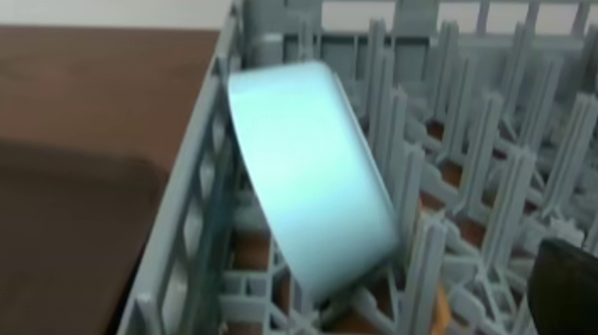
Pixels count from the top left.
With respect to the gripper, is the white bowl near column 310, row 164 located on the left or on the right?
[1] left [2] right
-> 2
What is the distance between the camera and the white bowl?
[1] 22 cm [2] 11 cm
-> 1
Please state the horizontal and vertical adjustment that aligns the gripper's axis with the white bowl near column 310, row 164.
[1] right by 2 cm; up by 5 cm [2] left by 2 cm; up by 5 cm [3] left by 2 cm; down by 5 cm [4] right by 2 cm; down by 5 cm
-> 4
